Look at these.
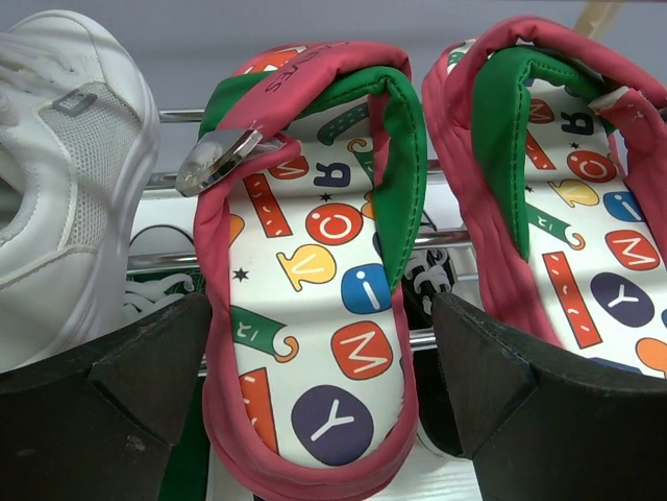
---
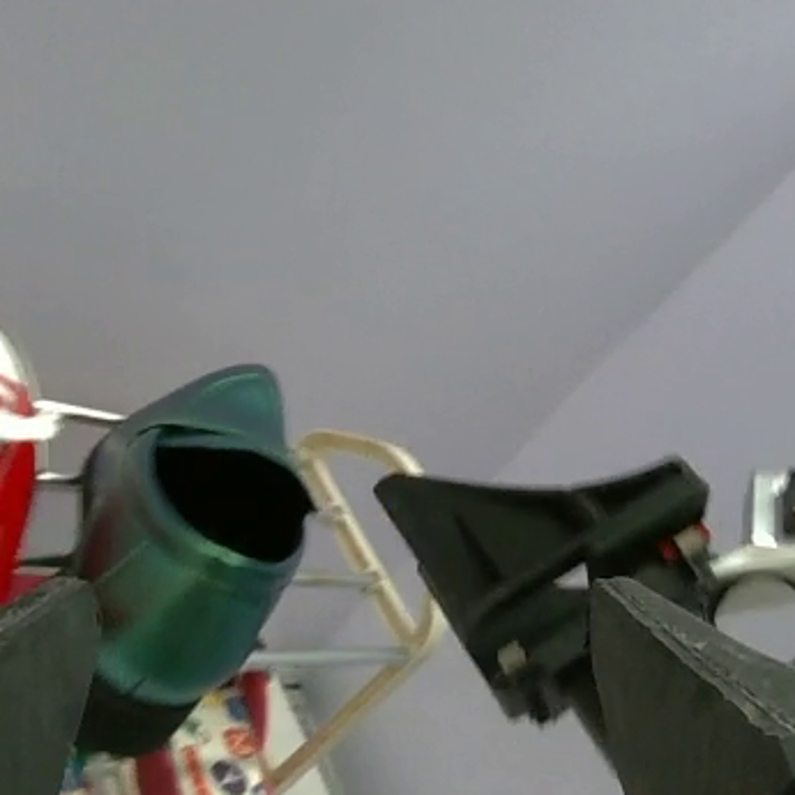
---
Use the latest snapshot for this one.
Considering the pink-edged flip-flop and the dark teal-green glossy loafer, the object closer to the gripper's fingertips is the dark teal-green glossy loafer.
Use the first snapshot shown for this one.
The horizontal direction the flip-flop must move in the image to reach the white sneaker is left.
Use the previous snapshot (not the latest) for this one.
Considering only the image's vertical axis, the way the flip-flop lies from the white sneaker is down.
